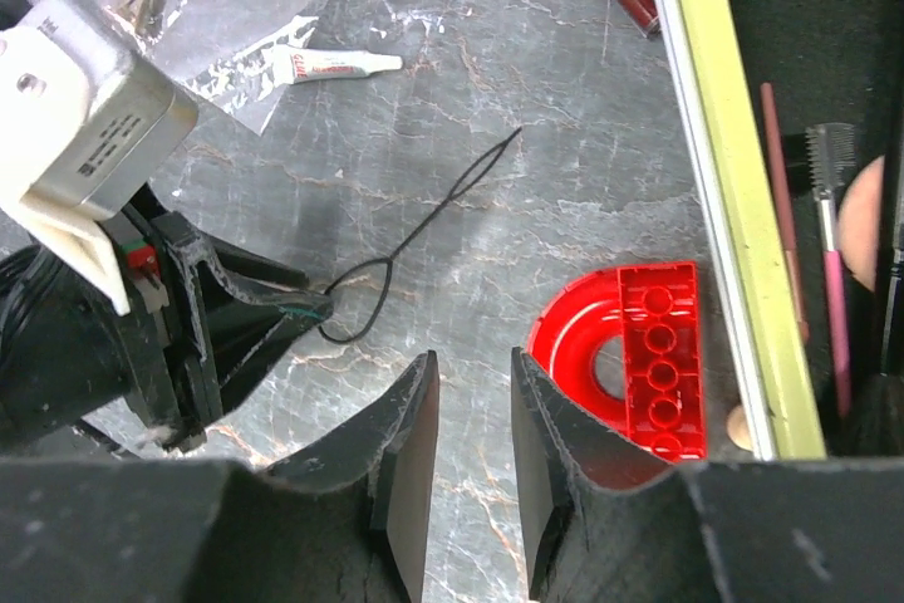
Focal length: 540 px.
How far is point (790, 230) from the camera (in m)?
0.21
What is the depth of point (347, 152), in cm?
28.6
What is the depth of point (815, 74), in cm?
21.2
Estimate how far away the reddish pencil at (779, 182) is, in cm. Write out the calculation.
Physical span ≈ 10.4 cm
Edges: (764, 83), (803, 340)
Span in the image = √((803 − 764)² + (340 − 83)²) = 260 px
Distance from the camera = focal length × physical span ÷ span in the image = 540 × 10.4 ÷ 260 = 21.6 cm
